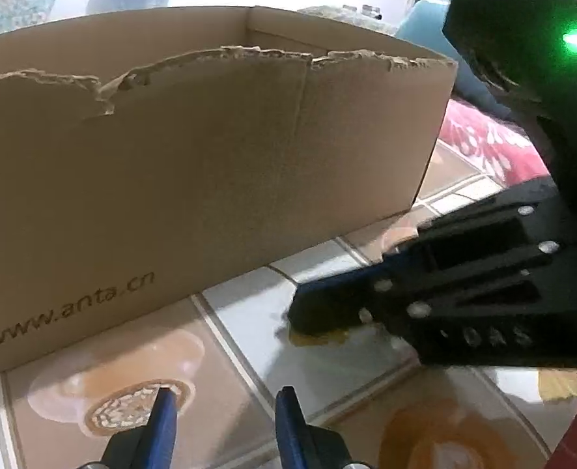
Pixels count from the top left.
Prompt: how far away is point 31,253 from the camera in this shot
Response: Close to 11.0 cm.

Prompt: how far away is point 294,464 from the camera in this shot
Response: Close to 8.3 cm.

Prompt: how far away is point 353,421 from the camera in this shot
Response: Close to 14.5 cm.

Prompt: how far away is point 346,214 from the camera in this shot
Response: Close to 23.6 cm.

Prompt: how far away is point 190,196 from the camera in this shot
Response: Close to 14.9 cm.

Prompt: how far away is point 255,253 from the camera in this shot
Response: Close to 19.9 cm.

